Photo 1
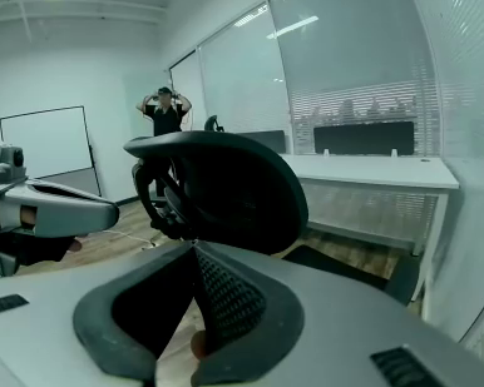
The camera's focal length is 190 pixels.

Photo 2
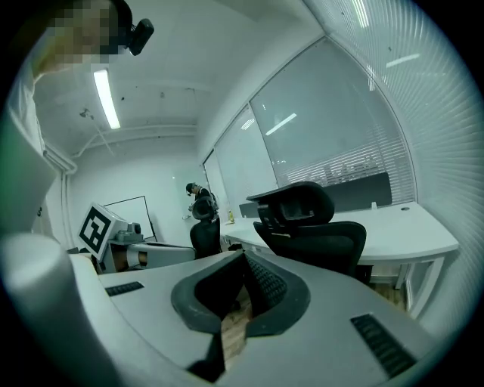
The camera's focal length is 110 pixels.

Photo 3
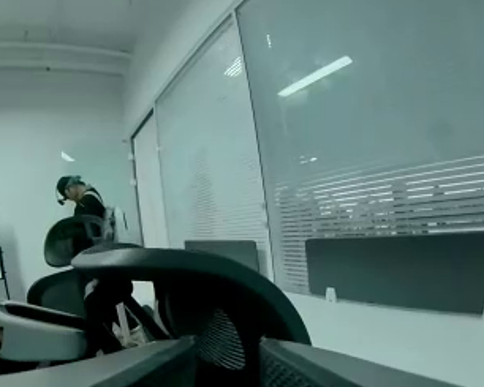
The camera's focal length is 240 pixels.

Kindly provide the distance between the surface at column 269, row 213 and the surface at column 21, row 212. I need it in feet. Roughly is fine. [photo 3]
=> 9 ft
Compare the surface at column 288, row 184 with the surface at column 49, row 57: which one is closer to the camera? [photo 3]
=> The surface at column 288, row 184
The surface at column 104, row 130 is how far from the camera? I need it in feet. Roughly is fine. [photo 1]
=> 8 ft
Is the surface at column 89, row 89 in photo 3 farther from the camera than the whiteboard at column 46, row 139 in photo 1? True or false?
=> True
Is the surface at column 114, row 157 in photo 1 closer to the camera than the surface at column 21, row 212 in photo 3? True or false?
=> False
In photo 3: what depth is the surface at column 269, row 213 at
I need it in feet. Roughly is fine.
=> 4 ft
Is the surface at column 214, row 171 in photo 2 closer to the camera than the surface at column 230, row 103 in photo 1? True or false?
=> False
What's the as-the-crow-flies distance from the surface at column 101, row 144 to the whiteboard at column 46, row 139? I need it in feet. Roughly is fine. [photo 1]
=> 3 ft
